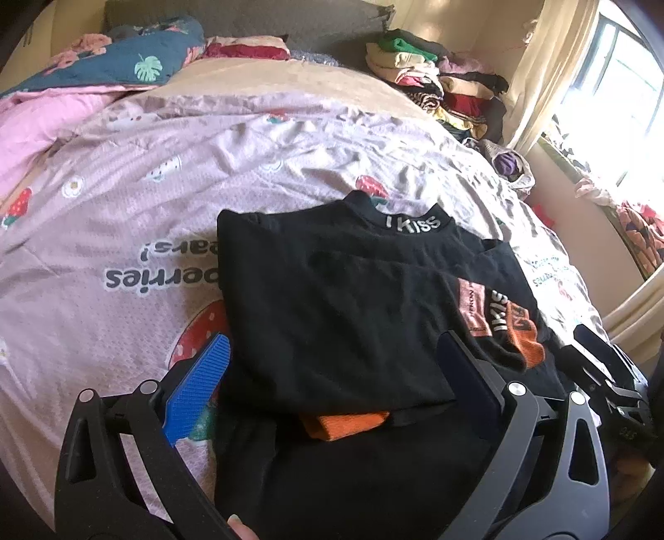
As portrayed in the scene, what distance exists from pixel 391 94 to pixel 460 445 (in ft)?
4.198

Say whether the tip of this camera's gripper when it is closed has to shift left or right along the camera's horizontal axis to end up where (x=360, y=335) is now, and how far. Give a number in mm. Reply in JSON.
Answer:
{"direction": "right", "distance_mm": 21}

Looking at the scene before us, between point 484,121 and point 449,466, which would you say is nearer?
point 449,466

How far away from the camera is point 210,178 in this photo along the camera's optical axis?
0.265 m

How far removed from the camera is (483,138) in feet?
4.731

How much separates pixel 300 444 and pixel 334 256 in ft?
0.504

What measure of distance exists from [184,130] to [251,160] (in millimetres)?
154

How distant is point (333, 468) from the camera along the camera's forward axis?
0.122 m

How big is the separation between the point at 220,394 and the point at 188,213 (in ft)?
0.568

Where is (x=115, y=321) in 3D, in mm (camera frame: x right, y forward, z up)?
(-168, 142, -44)

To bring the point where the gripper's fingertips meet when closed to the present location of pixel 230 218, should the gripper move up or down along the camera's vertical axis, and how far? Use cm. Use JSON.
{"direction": "up", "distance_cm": 7.1}

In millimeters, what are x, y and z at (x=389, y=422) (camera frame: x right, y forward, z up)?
(39, 148, -108)

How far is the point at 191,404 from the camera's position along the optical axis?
0.226ft

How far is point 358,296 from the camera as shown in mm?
201

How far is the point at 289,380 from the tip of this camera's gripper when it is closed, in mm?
43

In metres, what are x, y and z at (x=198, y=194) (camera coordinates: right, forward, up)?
(-0.143, 0.243, 0.076)

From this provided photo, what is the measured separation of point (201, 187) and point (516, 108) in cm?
197.8

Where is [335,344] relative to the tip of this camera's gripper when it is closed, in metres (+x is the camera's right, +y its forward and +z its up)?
(0.003, 0.036, -0.019)

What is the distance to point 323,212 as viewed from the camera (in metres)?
0.258

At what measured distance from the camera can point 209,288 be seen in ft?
0.623

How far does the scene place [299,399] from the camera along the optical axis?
0.133m

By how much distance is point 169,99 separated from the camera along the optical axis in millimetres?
361

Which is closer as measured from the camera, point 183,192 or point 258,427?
point 258,427

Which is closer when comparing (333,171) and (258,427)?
(258,427)

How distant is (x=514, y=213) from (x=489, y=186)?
0.351 ft

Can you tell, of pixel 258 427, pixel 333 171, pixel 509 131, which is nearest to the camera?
pixel 258 427

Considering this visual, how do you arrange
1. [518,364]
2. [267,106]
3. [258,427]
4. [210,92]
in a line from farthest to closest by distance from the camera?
[210,92] → [267,106] → [518,364] → [258,427]
